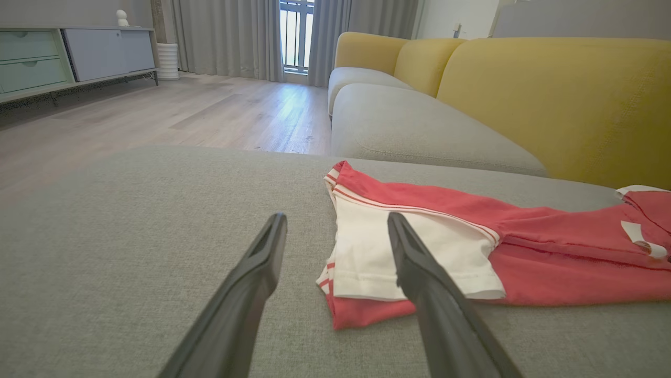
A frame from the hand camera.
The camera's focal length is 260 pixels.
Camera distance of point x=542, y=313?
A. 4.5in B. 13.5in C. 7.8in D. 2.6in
C

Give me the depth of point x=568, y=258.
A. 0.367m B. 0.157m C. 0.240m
C

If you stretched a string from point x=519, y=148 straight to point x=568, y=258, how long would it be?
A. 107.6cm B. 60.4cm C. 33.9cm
B

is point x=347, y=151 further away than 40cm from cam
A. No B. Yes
B

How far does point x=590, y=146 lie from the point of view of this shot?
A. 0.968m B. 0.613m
B

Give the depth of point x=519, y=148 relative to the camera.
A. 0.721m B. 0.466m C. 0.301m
A

